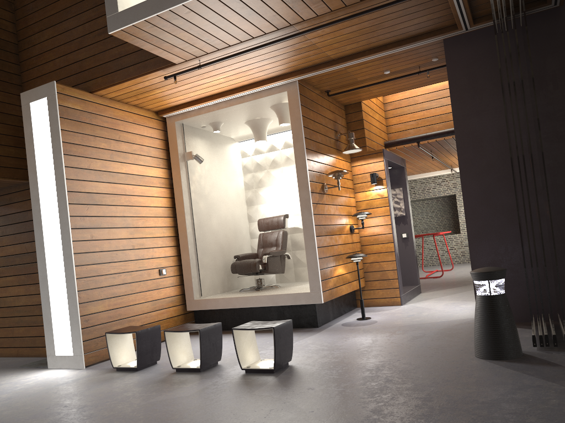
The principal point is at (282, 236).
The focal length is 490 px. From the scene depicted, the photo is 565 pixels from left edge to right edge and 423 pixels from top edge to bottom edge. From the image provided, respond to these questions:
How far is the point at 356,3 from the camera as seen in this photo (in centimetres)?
423

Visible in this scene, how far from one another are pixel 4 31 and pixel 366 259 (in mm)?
5669

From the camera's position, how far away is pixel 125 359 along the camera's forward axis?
5.01 metres

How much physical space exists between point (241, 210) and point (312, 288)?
2604 millimetres

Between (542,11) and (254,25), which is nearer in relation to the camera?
(254,25)

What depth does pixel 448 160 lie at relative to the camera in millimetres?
10640

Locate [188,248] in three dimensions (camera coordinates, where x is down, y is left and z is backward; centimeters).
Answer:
(17, 128, -666)

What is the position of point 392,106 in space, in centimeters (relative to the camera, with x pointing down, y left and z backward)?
(-225, -190, -848)

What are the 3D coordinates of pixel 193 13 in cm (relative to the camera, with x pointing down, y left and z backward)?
(-186, 74, -408)

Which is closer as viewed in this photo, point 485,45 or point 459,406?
point 459,406

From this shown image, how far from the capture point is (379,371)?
376 centimetres

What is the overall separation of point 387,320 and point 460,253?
901cm

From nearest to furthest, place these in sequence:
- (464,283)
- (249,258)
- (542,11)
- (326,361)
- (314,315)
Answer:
(326,361) < (542,11) < (314,315) < (249,258) < (464,283)

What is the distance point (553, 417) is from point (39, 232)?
5.09 meters

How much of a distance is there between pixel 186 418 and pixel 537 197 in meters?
3.09

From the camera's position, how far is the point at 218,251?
7.27m

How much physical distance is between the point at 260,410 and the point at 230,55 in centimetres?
343

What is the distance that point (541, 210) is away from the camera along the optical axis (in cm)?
487

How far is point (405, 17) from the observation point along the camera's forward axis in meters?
4.62

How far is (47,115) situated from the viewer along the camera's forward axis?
529 centimetres

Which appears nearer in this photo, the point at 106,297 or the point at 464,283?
the point at 106,297

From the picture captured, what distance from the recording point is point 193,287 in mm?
6647

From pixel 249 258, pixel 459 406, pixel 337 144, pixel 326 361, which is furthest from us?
pixel 249 258
